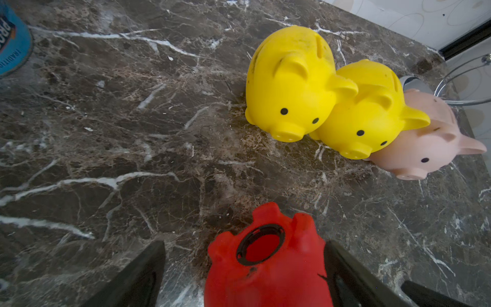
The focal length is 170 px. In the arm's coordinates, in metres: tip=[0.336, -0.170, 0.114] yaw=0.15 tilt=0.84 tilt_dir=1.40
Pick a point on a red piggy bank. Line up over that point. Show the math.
Red piggy bank: at (268, 270)
Going straight down, the gripper lands at: (220, 236)
Error right in the image ≈ 0.024 m
Error up in the image ≈ -0.016 m
Image right, in the arm's axes = (cos(yaw), sin(yaw)) = (cos(0.15), sin(0.15)) = (0.989, 0.149)
Image up, in the arm's axes = (-sin(yaw), cos(yaw)) = (-0.149, 0.989)
Move = error right * image right + error up * image up = 0.024 * (0.989, 0.149) + (-0.016) * (-0.149, 0.989) = (0.026, -0.012) m
Target = tip + move = (0.336, -0.170) + (0.026, -0.012) = (0.362, -0.182) m
Distance to move = sqrt(0.026^2 + (-0.012)^2) = 0.029 m
Lined up before moving (within 0.02 m)? 0.029 >= 0.02, so no
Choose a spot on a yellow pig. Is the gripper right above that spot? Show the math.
Yellow pig: at (367, 120)
Going straight down, the gripper lands at: (220, 236)
Error right in the image ≈ 0.151 m
Error up in the image ≈ 0.107 m
Image right, in the arm's axes = (cos(yaw), sin(yaw)) = (cos(0.15), sin(0.15)) = (0.989, 0.149)
Image up, in the arm's axes = (-sin(yaw), cos(yaw)) = (-0.149, 0.989)
Move = error right * image right + error up * image up = 0.151 * (0.989, 0.149) + 0.107 * (-0.149, 0.989) = (0.133, 0.128) m
Target = tip + move = (0.336, -0.170) + (0.133, 0.128) = (0.469, -0.042) m
Distance to move = sqrt(0.133^2 + 0.128^2) = 0.185 m
Lined up (within 0.02 m)? 0.185 >= 0.02, so no
